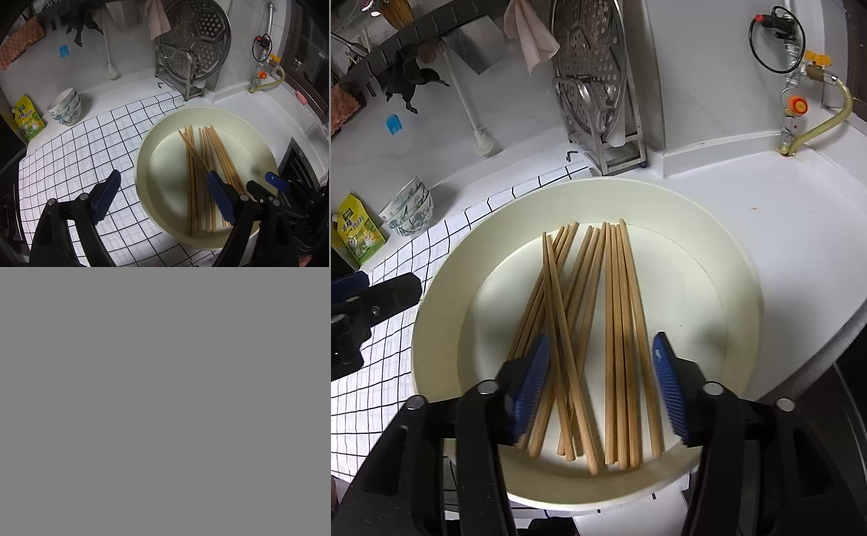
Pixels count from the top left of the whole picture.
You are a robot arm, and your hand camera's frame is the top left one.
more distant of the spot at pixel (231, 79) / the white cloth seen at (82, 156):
spot at pixel (231, 79)
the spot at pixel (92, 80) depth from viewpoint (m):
0.389
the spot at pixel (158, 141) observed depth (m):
0.270
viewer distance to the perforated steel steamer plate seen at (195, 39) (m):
0.266
